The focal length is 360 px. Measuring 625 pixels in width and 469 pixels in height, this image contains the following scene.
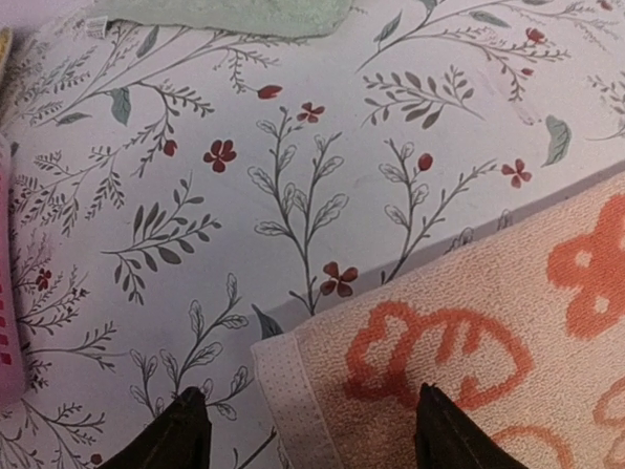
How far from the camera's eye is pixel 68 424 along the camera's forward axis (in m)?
0.14

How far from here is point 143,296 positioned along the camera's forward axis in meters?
0.15

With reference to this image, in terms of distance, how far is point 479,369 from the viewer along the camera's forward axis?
0.10 meters

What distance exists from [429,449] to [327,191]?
10.0 centimetres

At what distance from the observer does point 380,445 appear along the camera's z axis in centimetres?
9.4

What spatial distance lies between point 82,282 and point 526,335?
7.76 inches

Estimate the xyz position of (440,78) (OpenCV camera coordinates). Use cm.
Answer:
(5.9, -7.1, 14.6)

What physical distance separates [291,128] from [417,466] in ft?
0.46

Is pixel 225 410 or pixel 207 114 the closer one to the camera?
pixel 225 410

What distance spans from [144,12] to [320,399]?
0.889ft

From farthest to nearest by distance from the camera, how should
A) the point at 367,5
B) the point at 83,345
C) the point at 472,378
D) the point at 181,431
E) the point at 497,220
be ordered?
1. the point at 367,5
2. the point at 83,345
3. the point at 497,220
4. the point at 472,378
5. the point at 181,431

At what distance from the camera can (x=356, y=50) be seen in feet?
0.53

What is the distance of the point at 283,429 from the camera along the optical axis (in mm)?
101

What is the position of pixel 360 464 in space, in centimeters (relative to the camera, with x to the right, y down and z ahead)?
(1.4, 7.0, 9.3)

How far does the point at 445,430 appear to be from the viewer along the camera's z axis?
0.07 meters

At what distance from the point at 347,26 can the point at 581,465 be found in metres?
0.23

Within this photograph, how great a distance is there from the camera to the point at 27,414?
14.2 cm

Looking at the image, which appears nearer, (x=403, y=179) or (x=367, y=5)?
(x=403, y=179)

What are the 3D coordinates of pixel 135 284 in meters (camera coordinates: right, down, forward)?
(-0.080, 0.023, 0.149)

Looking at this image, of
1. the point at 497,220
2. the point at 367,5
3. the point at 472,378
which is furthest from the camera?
the point at 367,5

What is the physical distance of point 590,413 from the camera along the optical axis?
0.09 meters

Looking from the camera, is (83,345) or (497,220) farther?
(83,345)

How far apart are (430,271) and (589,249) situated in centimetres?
6.2
